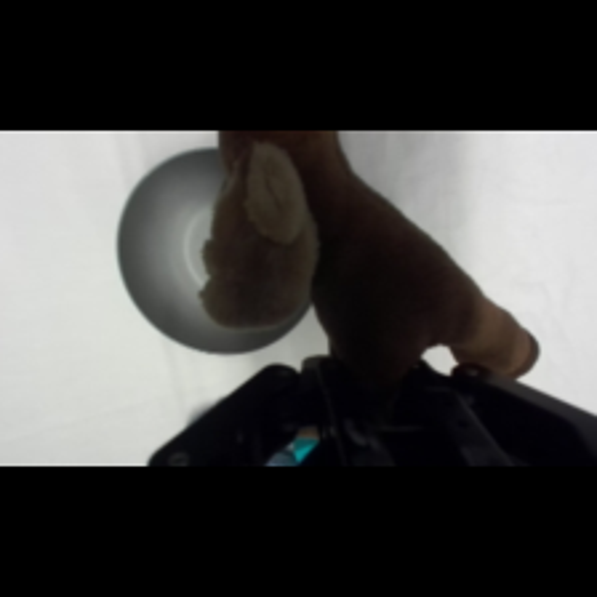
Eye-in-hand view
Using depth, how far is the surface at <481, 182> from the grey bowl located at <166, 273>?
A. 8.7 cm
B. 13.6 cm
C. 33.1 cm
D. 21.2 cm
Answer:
C.
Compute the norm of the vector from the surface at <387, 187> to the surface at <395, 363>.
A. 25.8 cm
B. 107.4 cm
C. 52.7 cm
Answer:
A.
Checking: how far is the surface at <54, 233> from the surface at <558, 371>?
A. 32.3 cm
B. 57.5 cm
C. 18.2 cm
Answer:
B.
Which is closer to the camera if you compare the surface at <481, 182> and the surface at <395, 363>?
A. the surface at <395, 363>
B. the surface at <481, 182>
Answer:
A.
